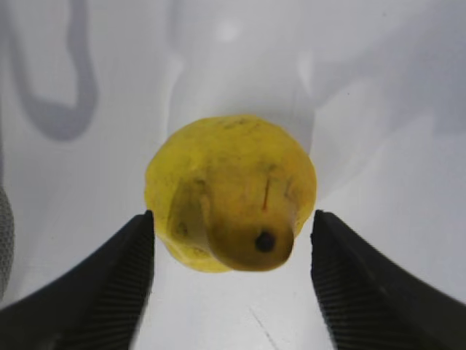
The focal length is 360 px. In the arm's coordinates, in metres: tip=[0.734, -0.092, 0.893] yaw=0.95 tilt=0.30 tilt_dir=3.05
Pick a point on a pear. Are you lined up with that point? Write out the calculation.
Pear: at (229, 189)
Going straight down, the gripper lands at: (231, 236)
Offset right in the picture ≈ 0.000 m
Offset up in the picture ≈ 0.016 m
Picture right, in the arm's axes = (cos(yaw), sin(yaw)) = (cos(0.95), sin(0.95)) = (0.582, 0.813)
Picture up, in the arm's axes = (-sin(yaw), cos(yaw)) = (-0.813, 0.582)
Move = offset right · picture right + offset up · picture up = 0.000 · (0.582, 0.813) + 0.016 · (-0.813, 0.582) = (-0.013, 0.009) m
Goal = tip + move = (0.734, -0.092) + (-0.013, 0.009) = (0.721, -0.083) m
Length of the move = √((-0.013)² + 0.009²) = 0.016 m
Lined up (within 0.02 m)? 0.016 < 0.02, so yes
